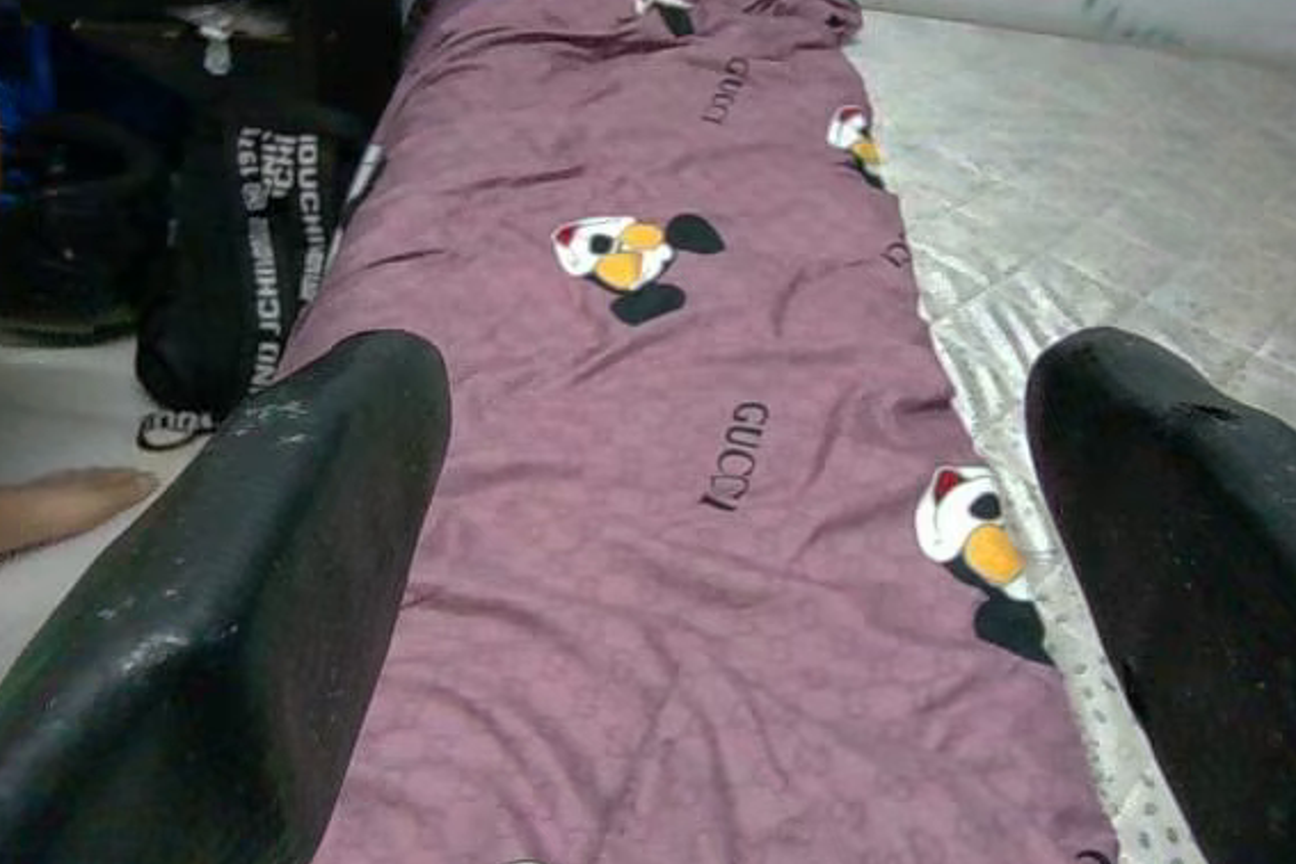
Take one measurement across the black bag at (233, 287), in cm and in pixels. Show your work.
Physical span ≈ 38.2 cm
Edges: (191, 437), (284, 109)
Apparent span = √((284 − 191)² + (437 − 109)²) = 341 px
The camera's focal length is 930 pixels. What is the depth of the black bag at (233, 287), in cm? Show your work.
Depth = focal length × physical span ÷ apparent span = 930 × 38.2 ÷ 341 = 104.2 cm
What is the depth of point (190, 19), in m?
0.94
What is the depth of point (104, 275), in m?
1.03
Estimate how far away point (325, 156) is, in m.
1.00
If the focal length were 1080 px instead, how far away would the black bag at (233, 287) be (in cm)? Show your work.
Depth = focal length × physical span ÷ apparent span = 1080 × 38.2 ÷ 341 = 121.0 cm
